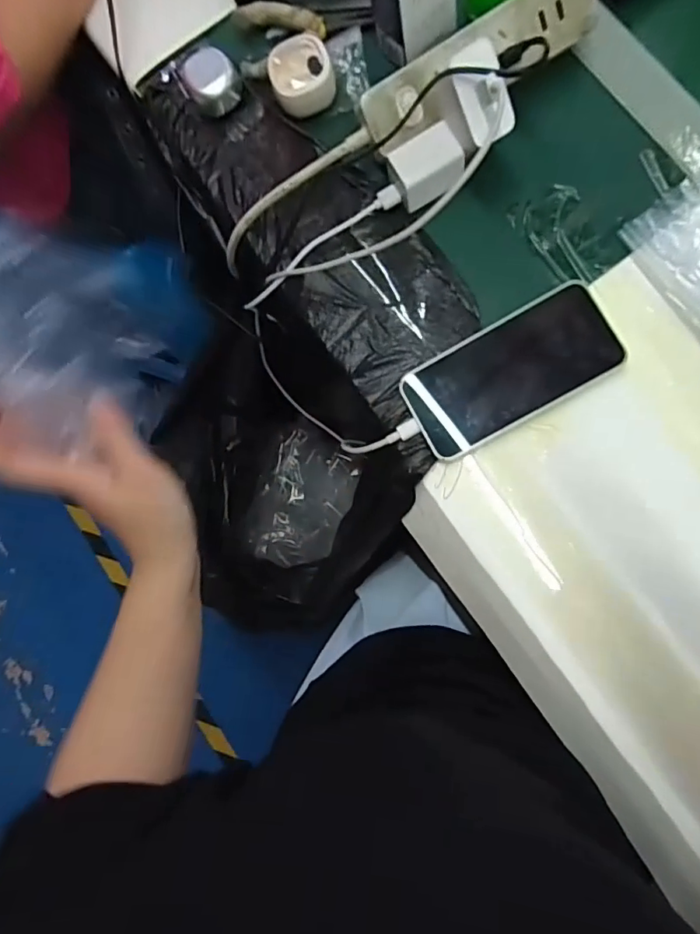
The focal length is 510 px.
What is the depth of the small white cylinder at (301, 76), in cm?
42.2
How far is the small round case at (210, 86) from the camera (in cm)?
43.1
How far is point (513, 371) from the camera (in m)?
0.387
